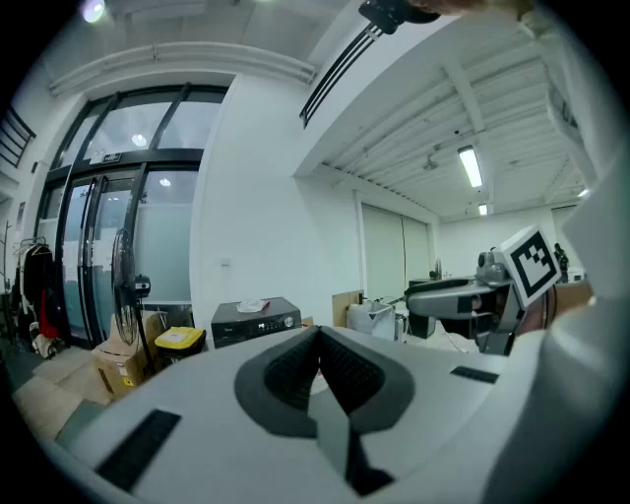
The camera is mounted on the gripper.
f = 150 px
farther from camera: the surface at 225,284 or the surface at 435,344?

the surface at 435,344

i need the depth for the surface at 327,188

approx. 2.17 m

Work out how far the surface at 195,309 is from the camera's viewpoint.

approx. 1.23 m

